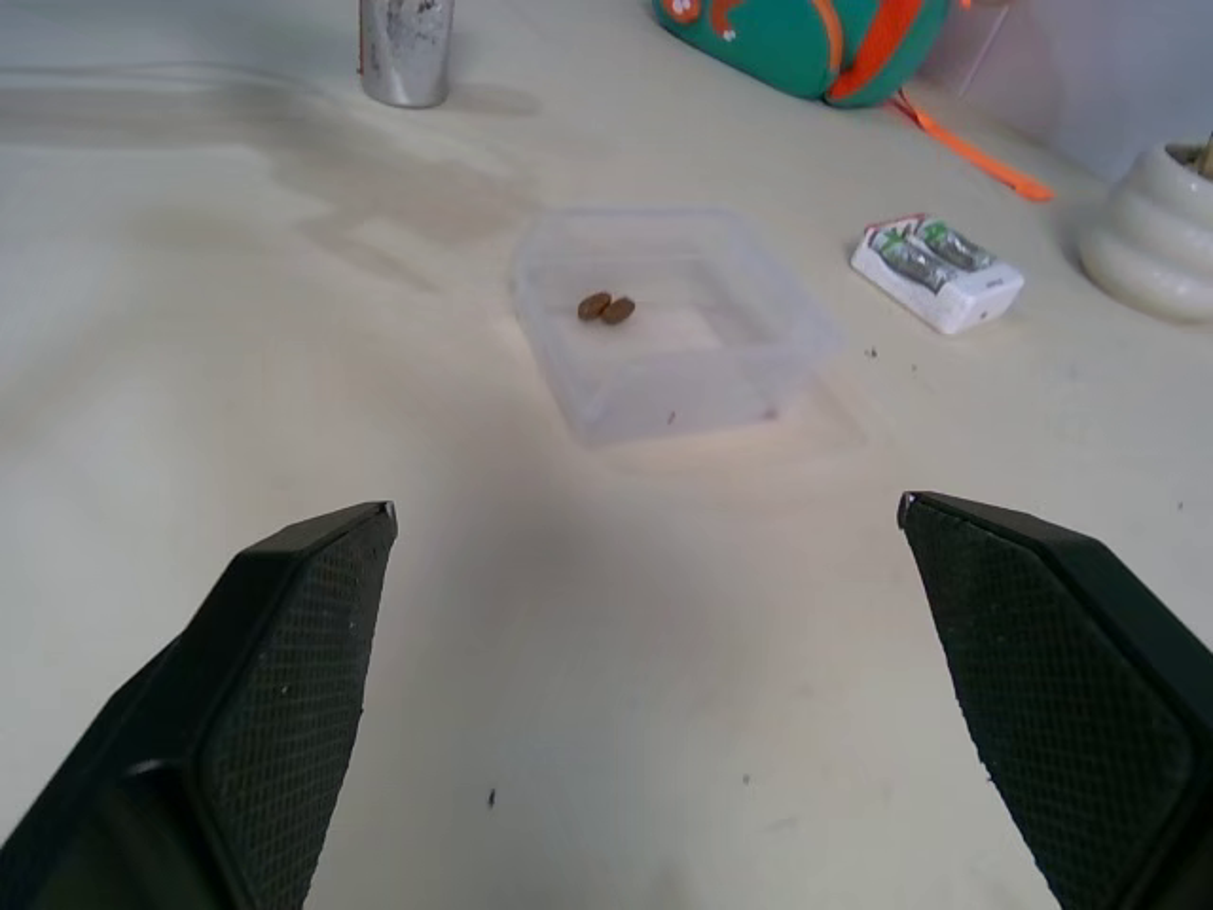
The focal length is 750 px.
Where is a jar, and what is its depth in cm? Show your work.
Position in the image: (408, 50)
Edge pixels: (359, 54), (450, 54)
Size in the image = 450 - 359 = 91 px
True size ≈ 5.1 cm
Distance = focal length · true size / size in the image = 750 · 5.1 / 91 = 42.0 cm
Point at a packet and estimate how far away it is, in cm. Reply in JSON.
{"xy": [937, 272], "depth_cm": 38.1}
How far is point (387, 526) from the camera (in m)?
0.097
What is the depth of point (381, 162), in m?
0.389
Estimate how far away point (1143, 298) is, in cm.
44.4
